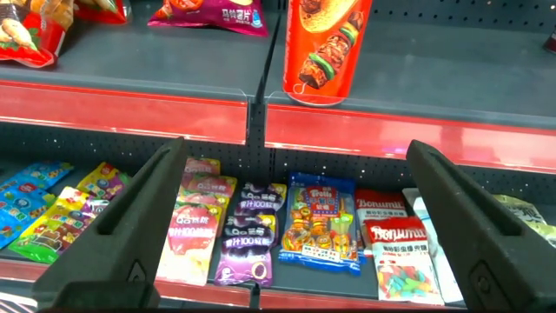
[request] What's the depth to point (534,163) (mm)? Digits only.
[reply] 257
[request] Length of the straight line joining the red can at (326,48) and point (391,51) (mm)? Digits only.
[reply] 196
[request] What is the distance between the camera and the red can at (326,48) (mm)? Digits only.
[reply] 221
